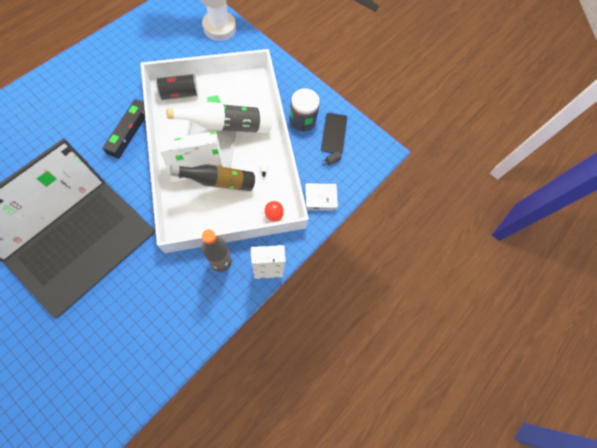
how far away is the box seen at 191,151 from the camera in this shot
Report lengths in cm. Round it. 101
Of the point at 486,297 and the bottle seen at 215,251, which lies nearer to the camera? bottle seen at 215,251
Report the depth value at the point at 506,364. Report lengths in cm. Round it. 191
